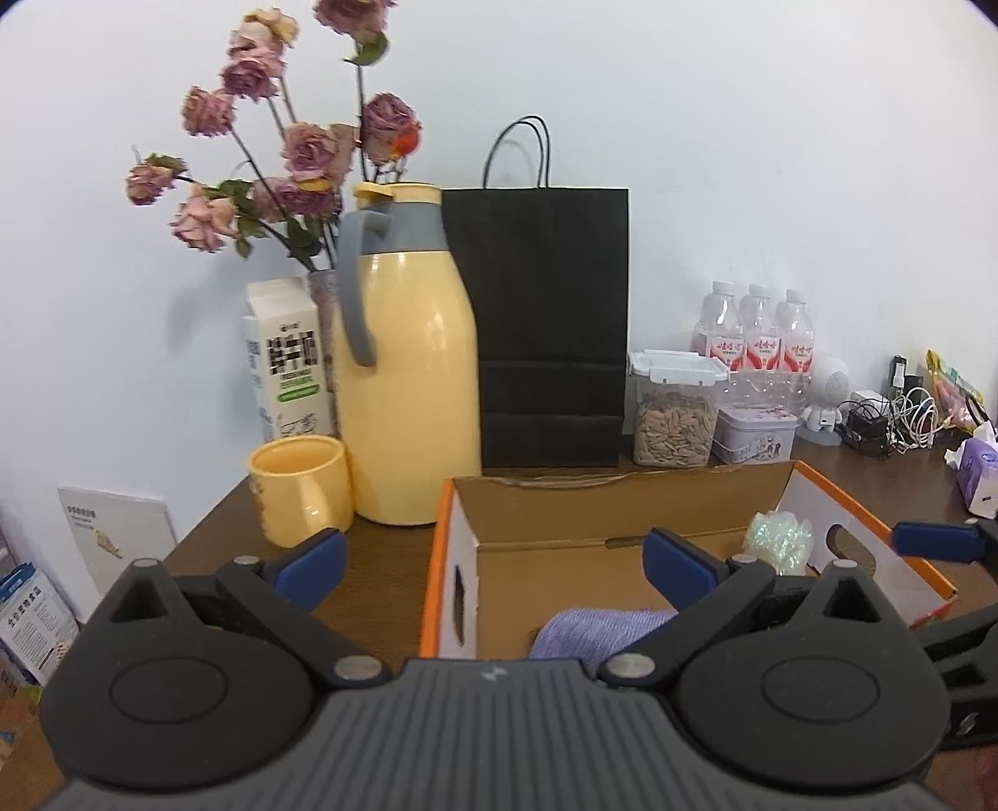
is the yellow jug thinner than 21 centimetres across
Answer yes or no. Yes.
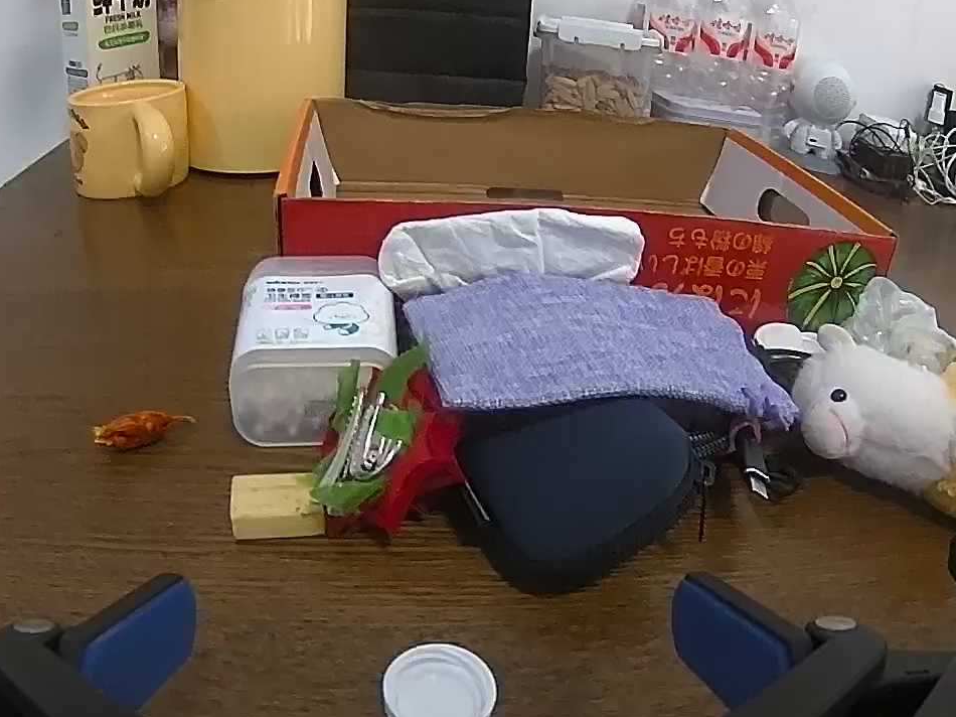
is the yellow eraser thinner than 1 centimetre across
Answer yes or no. No.
